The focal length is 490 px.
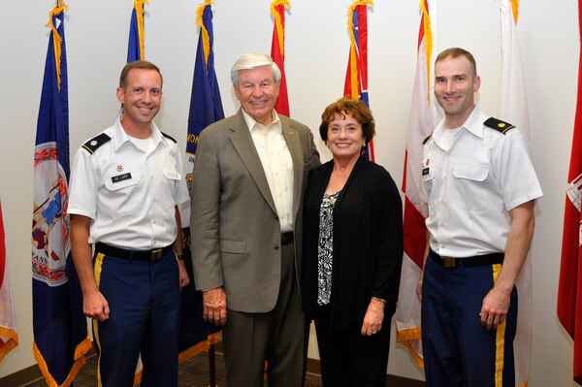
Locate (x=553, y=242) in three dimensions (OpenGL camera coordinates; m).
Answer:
(1.35, -0.25, -2.53)

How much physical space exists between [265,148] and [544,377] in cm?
190

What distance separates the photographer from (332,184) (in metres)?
2.11

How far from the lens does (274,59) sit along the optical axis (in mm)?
3006

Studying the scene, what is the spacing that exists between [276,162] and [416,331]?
1.27m

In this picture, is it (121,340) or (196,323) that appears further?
(196,323)

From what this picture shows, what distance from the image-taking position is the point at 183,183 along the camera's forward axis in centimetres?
238

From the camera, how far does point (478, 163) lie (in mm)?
1882

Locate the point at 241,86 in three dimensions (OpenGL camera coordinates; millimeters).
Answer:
(-221, 471, -2174)

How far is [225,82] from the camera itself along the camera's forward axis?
3.50 meters

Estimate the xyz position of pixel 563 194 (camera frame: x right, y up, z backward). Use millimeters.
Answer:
(1366, -5, -2471)

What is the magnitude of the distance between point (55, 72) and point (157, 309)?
139 cm

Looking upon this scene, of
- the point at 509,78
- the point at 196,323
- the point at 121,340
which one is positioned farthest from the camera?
the point at 196,323

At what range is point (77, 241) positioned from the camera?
2043mm

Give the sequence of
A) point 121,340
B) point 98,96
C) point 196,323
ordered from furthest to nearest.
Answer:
1. point 98,96
2. point 196,323
3. point 121,340

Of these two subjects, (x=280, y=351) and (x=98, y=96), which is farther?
(x=98, y=96)

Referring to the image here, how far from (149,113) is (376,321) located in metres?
1.30

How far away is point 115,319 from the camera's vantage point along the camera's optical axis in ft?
6.63

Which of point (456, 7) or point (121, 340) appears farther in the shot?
point (456, 7)

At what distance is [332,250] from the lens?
6.57 feet

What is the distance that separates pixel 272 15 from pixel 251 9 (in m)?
0.20

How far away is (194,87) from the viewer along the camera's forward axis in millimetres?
2996

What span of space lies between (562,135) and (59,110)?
2.56 m
